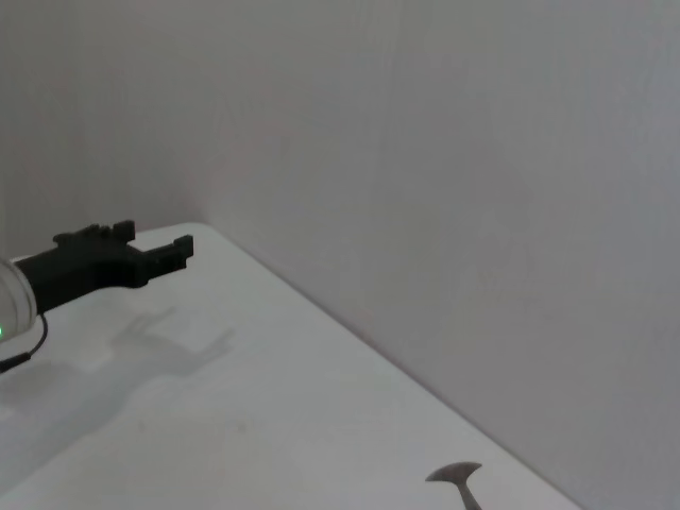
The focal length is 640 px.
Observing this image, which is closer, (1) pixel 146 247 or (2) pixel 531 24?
(2) pixel 531 24

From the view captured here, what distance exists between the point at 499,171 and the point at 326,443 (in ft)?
0.842

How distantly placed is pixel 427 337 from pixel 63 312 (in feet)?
1.146

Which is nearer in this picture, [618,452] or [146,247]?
[618,452]

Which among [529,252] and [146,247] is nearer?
[529,252]

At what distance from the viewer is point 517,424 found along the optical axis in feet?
1.738

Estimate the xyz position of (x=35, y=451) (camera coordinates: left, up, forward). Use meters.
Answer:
(0.229, -0.143, 0.478)

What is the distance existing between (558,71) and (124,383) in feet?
1.375

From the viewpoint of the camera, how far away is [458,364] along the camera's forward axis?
560mm

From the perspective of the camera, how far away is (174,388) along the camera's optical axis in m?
0.556

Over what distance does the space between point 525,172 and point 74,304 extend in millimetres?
448

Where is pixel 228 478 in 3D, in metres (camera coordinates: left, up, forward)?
(0.088, -0.166, 0.482)

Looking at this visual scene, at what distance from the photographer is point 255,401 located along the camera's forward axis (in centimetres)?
55.8

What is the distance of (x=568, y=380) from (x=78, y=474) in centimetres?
36.2

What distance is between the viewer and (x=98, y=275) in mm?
507

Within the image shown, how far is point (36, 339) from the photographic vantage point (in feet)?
1.921

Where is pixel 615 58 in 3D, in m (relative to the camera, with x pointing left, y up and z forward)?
(-0.158, 0.117, 0.384)

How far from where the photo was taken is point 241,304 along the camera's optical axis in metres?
0.681

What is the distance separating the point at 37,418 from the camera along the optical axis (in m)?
0.506

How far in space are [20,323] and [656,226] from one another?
426 mm

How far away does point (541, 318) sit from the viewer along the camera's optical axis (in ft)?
1.565
